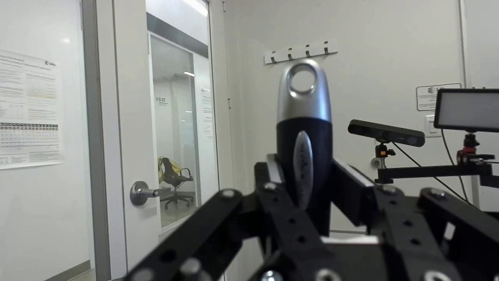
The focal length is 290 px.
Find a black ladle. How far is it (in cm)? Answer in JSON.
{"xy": [304, 152], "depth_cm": 14.7}
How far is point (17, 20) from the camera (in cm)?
131.3
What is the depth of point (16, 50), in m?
1.314
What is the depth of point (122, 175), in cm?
97.8
